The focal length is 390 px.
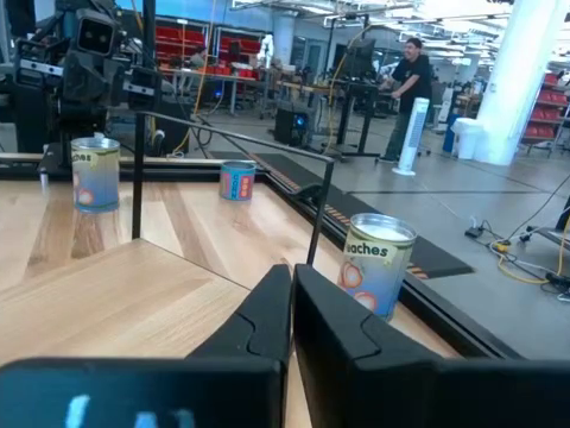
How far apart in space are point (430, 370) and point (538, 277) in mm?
3338

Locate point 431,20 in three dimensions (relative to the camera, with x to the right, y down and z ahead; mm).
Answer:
(1855, -2457, 5062)

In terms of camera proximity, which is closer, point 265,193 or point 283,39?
point 265,193

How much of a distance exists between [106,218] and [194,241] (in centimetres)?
14.1

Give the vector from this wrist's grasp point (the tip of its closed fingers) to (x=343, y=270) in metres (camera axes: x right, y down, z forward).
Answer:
(0.060, 0.041, 0.310)

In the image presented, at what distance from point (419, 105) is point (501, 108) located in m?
1.136

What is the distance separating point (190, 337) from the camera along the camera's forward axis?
10.72 inches

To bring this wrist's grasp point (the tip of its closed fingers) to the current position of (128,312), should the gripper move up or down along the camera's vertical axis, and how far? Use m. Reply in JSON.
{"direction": "down", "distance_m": 0.056}

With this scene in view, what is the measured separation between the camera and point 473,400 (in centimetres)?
3.6

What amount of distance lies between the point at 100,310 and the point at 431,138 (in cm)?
599.3

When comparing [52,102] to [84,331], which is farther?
[52,102]

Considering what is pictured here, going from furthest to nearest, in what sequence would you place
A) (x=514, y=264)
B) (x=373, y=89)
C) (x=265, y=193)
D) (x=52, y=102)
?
1. (x=373, y=89)
2. (x=514, y=264)
3. (x=265, y=193)
4. (x=52, y=102)

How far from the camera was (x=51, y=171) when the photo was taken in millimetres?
644

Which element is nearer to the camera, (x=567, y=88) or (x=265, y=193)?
(x=265, y=193)

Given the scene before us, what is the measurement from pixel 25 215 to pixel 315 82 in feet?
15.571

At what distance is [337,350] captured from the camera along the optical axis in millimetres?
67

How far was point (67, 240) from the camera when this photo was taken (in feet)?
1.487

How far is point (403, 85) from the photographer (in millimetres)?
4220

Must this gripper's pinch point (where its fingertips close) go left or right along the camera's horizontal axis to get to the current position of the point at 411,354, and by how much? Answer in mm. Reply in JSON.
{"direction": "right", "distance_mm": 18}

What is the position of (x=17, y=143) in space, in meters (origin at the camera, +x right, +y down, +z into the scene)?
(-0.781, -0.207, 1.059)

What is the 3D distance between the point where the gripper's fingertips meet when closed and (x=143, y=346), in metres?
0.189

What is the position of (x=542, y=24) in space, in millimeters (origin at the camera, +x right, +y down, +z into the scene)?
(2683, -1987, 4255)

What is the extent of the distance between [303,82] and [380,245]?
15.516 feet

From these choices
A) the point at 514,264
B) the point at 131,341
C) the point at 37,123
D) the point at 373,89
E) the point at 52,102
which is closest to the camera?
the point at 131,341

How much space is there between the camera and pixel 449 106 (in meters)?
5.458

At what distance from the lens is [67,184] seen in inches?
25.03

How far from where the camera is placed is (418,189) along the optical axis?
13.460ft
